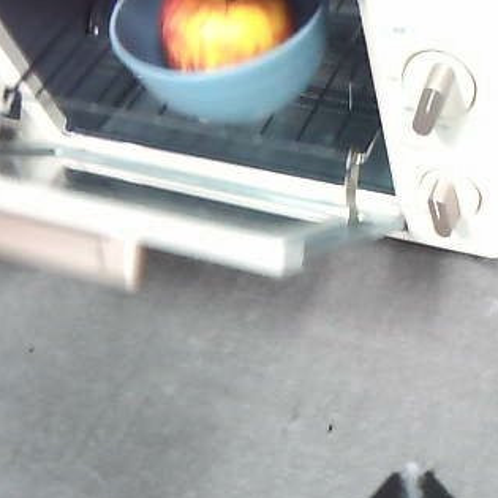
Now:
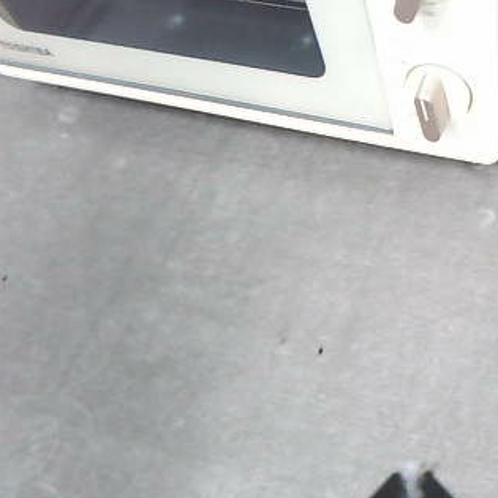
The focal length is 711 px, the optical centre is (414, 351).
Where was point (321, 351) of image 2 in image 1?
[331, 428]
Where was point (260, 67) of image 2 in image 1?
[286, 164]
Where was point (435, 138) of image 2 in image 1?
[446, 234]
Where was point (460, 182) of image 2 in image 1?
[468, 272]
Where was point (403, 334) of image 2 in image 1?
[411, 414]
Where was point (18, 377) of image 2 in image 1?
[37, 445]
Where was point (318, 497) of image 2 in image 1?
out of view
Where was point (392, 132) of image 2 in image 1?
[406, 226]
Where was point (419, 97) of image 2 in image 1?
[433, 198]
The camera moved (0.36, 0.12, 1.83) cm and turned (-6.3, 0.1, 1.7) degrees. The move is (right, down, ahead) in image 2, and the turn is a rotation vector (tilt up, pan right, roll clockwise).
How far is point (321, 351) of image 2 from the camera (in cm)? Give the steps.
In image 1: (331, 428)
Lens distortion: small
Corrected for the turn = (331, 428) rotated by (6.3, -0.1, -1.7) degrees = (331, 352)
Shift in x = 331 - 321 = 10 px
Pixels from centre = 331 - 414 = -83 px
Depth = (focal length * move right - pixels from centre * move ahead) / shift = (711 * 0.36 - (-83) * 1.83) / 10 = (255.96 - (-151.89)) / 10 = 407.85 / 10 = 40.8 cm
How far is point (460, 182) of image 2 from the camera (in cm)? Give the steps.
In image 1: (468, 272)
Lens distortion: small
Corrected for the turn = (468, 272) rotated by (6.3, -0.1, -1.7) degrees = (464, 190)
Shift in y = 190 - 182 = 8 px, too small to triangulate
Depth by eye ~ 44.3 cm
